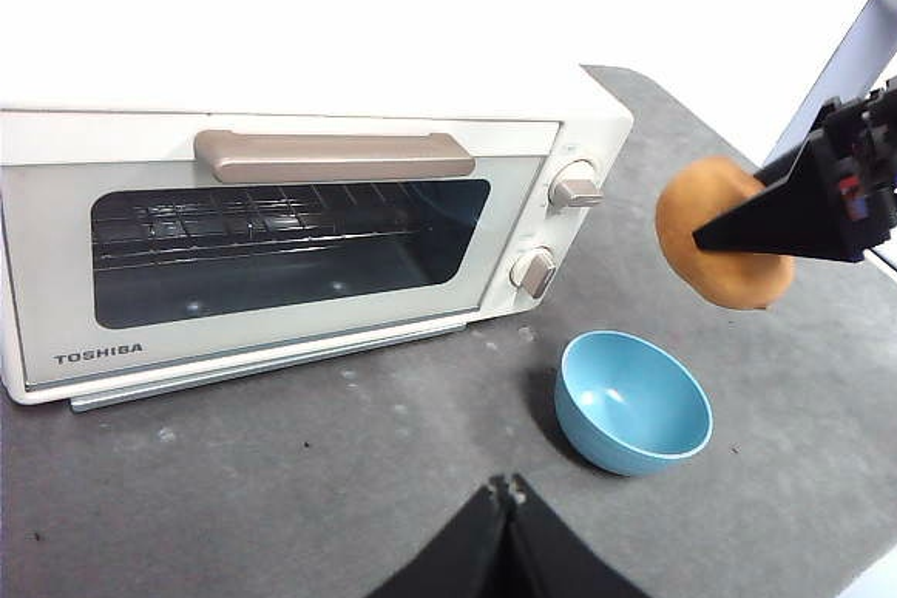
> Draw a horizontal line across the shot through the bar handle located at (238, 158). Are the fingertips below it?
Yes.
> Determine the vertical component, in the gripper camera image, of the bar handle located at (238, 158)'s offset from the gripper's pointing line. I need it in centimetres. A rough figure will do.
You need 4 cm up.
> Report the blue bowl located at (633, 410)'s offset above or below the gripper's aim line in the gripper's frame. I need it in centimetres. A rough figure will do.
You'd move 16 cm down.
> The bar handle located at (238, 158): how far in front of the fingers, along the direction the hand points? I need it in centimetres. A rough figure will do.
I'd say 21 cm.
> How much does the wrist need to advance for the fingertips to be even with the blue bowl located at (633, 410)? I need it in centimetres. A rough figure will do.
About 40 cm, forward only.
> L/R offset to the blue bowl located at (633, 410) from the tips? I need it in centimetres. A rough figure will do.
Estimate: 10 cm right.
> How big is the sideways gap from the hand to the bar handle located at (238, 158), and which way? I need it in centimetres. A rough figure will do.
11 cm left or so.
